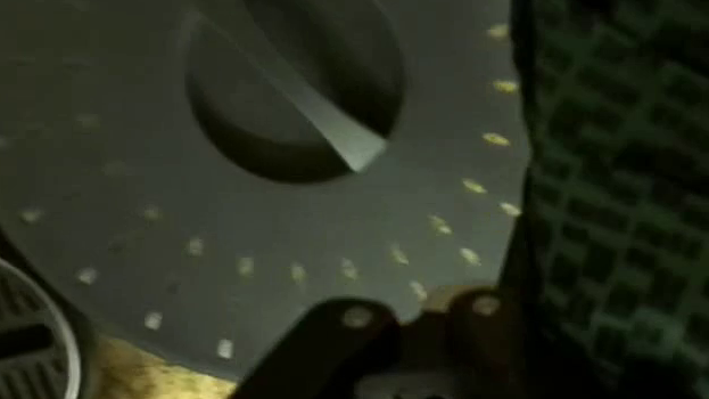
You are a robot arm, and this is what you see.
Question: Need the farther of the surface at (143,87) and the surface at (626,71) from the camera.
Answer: The surface at (143,87)

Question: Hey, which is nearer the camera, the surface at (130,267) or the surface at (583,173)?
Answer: The surface at (583,173)

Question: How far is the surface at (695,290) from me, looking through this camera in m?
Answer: 0.098 m

